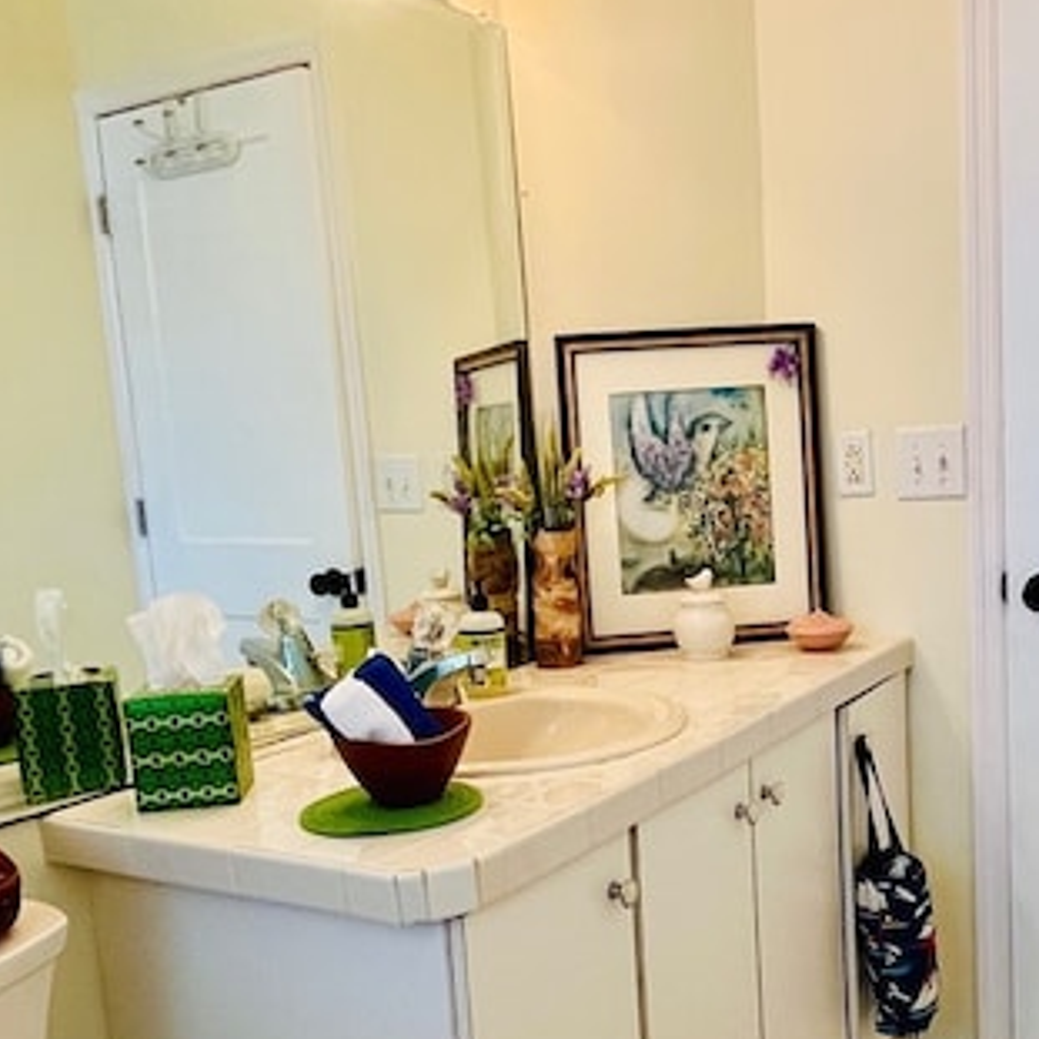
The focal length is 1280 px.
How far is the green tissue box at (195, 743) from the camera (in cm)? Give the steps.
Edge pixels: (184, 688), (199, 809)
Actual size ≈ 14.0 cm
Size in the image = √((199 − 184)² + (809 − 688)²) = 122 px
Depth = focal length × actual size / size in the image = 1280 × 14.0 / 122 = 146.9 cm
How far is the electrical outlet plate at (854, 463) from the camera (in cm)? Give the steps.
Edge pixels: (856, 429), (856, 497)
Actual size ≈ 12.4 cm
Size in the image = 497 − 429 = 68 px
Depth = focal length × actual size / size in the image = 1280 × 12.4 / 68 = 233.4 cm
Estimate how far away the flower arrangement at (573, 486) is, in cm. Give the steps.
Edge pixels: (529, 479), (619, 479)
Actual size ≈ 15.8 cm
Size in the image = 619 − 529 = 90 px
Depth = focal length × actual size / size in the image = 1280 × 15.8 / 90 = 224.7 cm
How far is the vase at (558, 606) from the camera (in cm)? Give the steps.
Edge pixels: (554, 529), (560, 667)
Actual size ≈ 24.3 cm
Size in the image = √((560 − 554)² + (667 − 529)²) = 138 px
Depth = focal length × actual size / size in the image = 1280 × 24.3 / 138 = 225.4 cm
